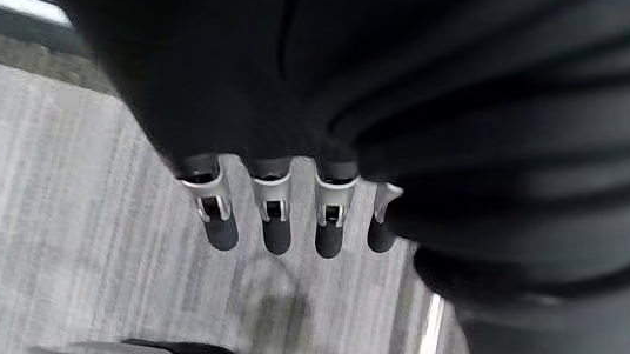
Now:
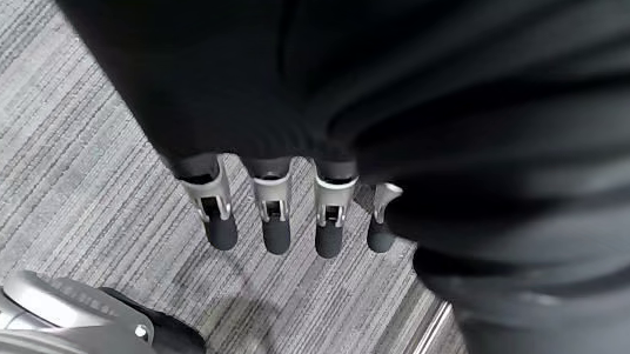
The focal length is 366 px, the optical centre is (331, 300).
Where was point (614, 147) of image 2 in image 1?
on the gripper
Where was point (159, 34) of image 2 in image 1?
on the gripper
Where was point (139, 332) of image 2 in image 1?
out of view
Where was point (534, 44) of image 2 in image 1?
on the gripper
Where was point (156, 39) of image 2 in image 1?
on the gripper
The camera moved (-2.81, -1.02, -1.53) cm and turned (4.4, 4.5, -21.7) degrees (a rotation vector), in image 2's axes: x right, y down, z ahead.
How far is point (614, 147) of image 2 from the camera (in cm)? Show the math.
Match in image 1: it moves with the camera, so can't triangulate
Depth by eye: about 5.8 cm
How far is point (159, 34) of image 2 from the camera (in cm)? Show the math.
Match in image 1: it moves with the camera, so can't triangulate
Depth by eye: about 7.5 cm
